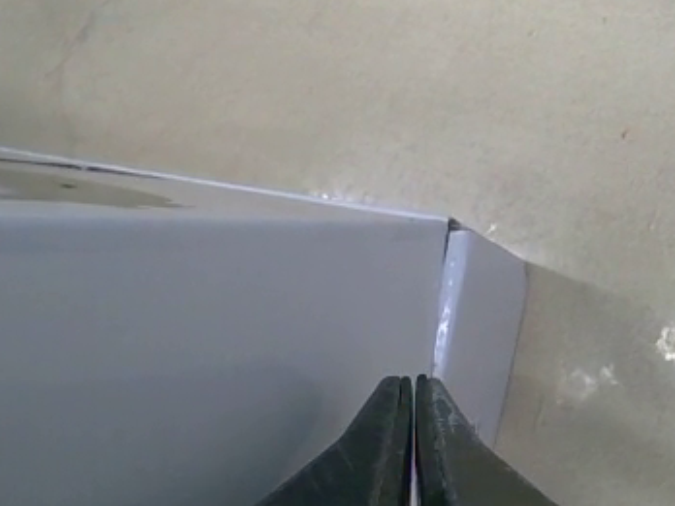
1. Report the point-to-point distance between point (253, 10) and point (338, 388). [inches] A rough figure will do. Just the number.
8
2. Report the point-to-point distance between point (396, 179) and point (26, 301). [inches] A rough figure will do. Just the number.
8
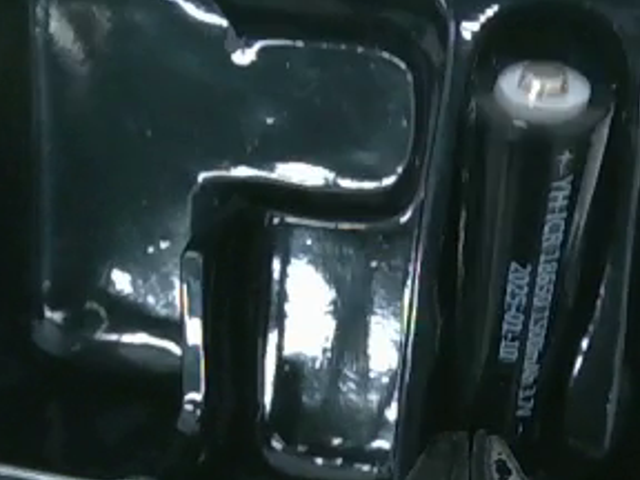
3. Report the point-to-point distance between point (523, 143) and point (343, 421). [inches] A rough figure will do. Just the number.
3
4. Report the point-to-point distance between point (538, 103) and point (78, 56). [inches] A rough figure will do. Just the number.
4
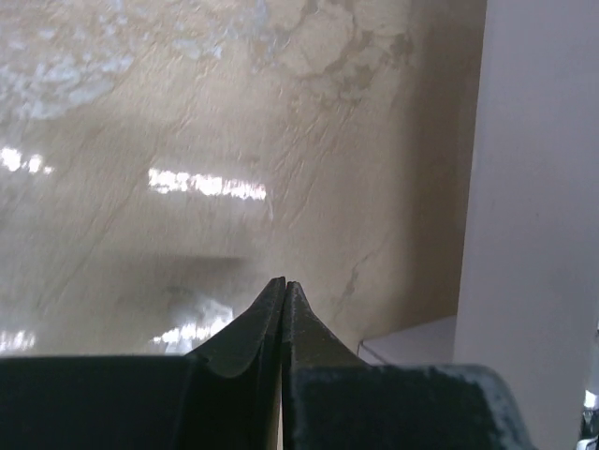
5. Report the point-to-point distance between point (187, 123) and point (228, 171). [inches] A rough figure will do. Just the number.
1
6. Report the point-to-point distance between point (148, 164) and point (210, 73). [inches] A rough figure will do. Just the number.
2
